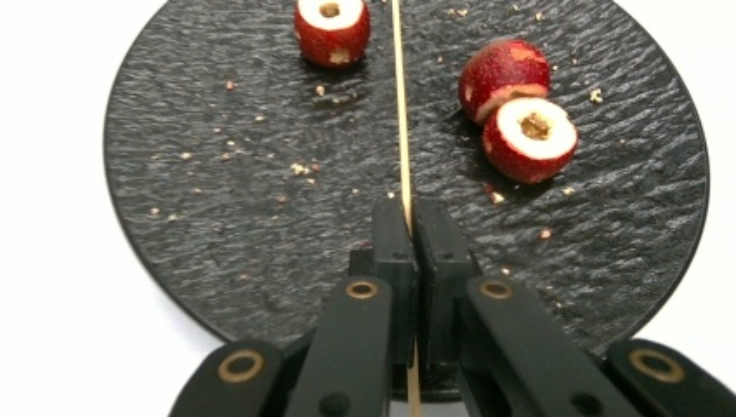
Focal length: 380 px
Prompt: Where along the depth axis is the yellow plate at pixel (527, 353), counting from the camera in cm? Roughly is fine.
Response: not in the image

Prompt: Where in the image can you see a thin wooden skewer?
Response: (400, 105)

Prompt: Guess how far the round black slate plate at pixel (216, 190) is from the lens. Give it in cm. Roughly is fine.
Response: approximately 12 cm

